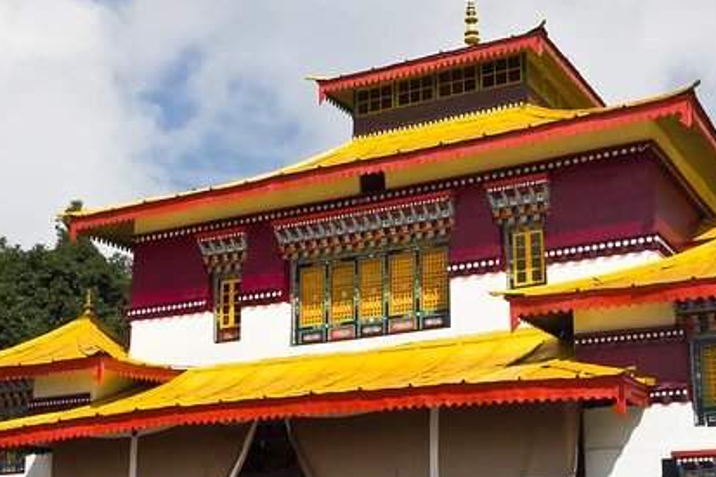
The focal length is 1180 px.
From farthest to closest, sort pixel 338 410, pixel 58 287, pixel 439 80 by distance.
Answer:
pixel 58 287
pixel 439 80
pixel 338 410

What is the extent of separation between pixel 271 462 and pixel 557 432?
6111 millimetres

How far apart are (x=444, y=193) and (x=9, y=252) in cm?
2041

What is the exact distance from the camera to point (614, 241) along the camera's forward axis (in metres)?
17.1

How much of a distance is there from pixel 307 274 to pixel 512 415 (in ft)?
19.5

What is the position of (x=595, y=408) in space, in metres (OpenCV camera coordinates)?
(3.04, 2.17, 14.96)

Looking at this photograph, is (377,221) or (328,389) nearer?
(328,389)

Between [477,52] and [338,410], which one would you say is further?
[477,52]

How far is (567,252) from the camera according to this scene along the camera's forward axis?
17409 millimetres

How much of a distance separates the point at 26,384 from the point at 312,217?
5.62 m

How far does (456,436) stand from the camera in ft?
49.3

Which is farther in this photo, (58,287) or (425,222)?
(58,287)

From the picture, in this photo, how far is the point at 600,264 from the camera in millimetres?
17154

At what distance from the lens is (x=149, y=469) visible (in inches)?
675

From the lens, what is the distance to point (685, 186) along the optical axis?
61.4 ft

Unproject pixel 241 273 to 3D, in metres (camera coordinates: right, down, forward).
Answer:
(-1.99, 0.60, 20.30)

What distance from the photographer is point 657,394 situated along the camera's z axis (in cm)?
1475

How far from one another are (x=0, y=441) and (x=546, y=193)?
899 cm

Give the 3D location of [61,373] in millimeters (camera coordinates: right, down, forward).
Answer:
(-4892, 2233, 19521)

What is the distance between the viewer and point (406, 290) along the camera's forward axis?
1877 centimetres

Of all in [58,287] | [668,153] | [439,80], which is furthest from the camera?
[58,287]

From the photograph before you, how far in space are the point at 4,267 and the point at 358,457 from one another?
72.2ft

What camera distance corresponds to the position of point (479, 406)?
592 inches
